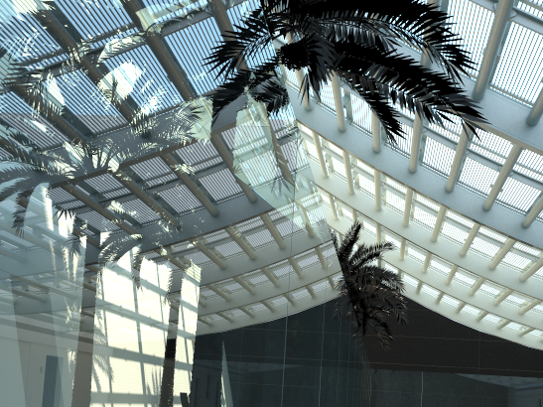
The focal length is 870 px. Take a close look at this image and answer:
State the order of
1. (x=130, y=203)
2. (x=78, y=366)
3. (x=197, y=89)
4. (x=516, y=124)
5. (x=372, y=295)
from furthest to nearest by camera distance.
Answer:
(x=372, y=295)
(x=516, y=124)
(x=197, y=89)
(x=130, y=203)
(x=78, y=366)

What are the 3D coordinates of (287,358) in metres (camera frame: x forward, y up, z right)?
(4.89, -0.89, 0.09)

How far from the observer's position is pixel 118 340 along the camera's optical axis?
180cm

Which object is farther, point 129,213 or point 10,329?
point 129,213

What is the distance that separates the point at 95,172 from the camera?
1.66 m

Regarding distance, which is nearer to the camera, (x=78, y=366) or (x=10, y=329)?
(x=10, y=329)

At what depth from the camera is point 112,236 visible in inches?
69.2

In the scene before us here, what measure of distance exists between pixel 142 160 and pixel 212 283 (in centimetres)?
87

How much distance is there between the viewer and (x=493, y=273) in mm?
25435

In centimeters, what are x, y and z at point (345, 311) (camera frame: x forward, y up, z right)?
(1159, -146, 101)

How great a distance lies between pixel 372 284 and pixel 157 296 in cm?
2441

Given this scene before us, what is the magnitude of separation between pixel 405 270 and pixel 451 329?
7127mm

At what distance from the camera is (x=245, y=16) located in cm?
323

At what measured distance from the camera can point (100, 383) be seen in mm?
1694

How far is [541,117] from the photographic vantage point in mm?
13957

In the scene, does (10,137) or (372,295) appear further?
(372,295)

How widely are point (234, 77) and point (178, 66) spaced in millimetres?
793

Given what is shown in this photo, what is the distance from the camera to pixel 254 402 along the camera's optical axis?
3702 mm

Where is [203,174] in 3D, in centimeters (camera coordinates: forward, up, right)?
(259, 8, -20)

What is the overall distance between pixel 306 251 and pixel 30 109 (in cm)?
448

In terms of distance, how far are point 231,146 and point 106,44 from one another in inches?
52.1

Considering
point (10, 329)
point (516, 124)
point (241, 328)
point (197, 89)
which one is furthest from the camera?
point (516, 124)

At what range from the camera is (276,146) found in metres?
4.15
